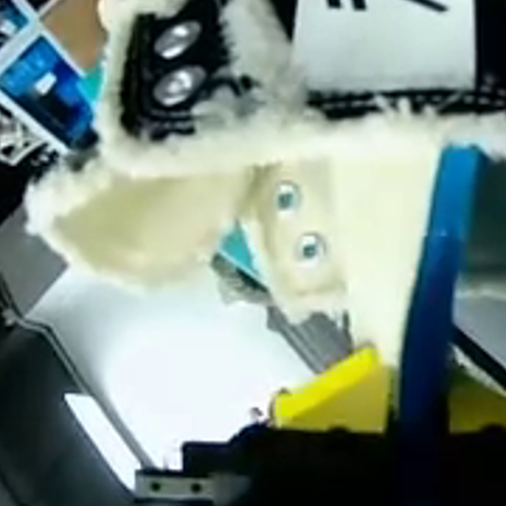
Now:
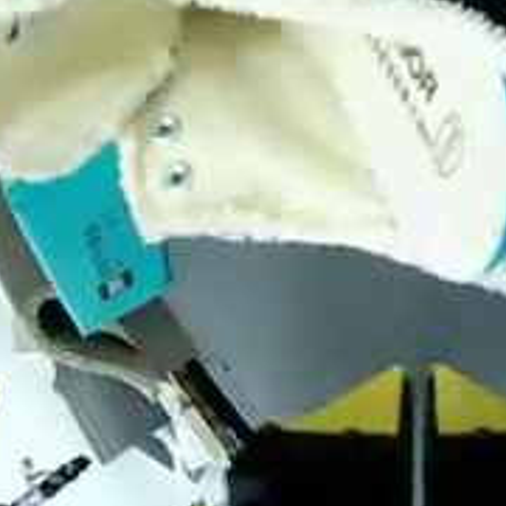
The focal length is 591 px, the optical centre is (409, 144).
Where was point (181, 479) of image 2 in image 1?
hidden
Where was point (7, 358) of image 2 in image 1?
[218, 312]
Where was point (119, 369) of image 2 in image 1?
hidden
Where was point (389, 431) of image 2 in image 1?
on the gripper
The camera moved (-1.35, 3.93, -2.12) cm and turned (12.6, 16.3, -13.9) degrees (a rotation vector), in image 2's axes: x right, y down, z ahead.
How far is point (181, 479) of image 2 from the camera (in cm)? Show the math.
Same point in image 1: hidden, so can't triangulate
Depth by eye: about 267.7 cm
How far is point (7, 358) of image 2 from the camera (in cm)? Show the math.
Same point in image 1: (218, 312)
Lens distortion: too large to triangulate
Depth by eye: about 270.4 cm
